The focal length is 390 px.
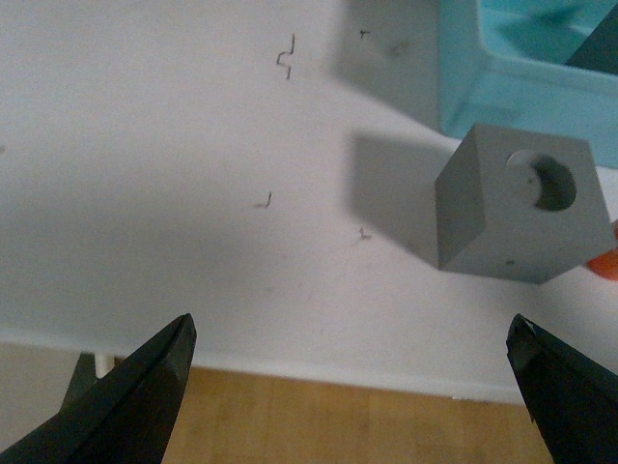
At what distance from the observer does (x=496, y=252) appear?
27.1 cm

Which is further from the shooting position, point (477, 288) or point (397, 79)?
point (397, 79)

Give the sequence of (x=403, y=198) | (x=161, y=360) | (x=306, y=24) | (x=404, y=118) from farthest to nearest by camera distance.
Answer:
(x=306, y=24), (x=404, y=118), (x=403, y=198), (x=161, y=360)

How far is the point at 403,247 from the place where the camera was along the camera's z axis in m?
0.314

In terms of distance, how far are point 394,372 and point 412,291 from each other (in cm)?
6.3

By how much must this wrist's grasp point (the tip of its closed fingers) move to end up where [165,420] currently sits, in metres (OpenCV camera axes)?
(-0.041, 0.019, -0.016)

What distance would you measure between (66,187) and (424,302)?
0.304m

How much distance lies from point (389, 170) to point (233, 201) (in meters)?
0.141

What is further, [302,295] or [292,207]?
[292,207]

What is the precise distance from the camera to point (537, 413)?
0.088 metres

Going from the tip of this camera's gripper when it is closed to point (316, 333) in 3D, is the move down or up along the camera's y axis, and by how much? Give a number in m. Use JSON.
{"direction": "down", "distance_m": 0.048}

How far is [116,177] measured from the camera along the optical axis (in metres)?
0.323

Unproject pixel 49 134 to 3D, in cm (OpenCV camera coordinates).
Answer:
(-22.8, -9.0, 33.6)

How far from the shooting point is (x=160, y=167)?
33.0 centimetres

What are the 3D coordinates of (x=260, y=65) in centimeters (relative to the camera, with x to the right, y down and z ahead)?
(-4.9, -17.4, 38.7)

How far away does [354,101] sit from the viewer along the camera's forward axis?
1.236ft

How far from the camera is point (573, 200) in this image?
259 mm

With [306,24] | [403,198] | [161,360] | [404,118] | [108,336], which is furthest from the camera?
[306,24]

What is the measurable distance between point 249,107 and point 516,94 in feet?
0.753

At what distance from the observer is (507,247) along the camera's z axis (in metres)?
0.264

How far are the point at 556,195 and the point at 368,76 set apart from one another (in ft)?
0.702

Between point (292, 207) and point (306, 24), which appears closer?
point (292, 207)

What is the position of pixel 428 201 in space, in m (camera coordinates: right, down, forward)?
(0.104, -0.031, 0.336)

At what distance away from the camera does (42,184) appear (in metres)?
0.315

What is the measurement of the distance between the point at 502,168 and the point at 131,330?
28.3cm

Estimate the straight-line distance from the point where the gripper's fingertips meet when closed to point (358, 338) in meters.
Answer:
0.186

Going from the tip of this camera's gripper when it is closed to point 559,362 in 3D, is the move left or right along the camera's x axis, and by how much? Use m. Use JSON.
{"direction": "right", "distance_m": 0.044}
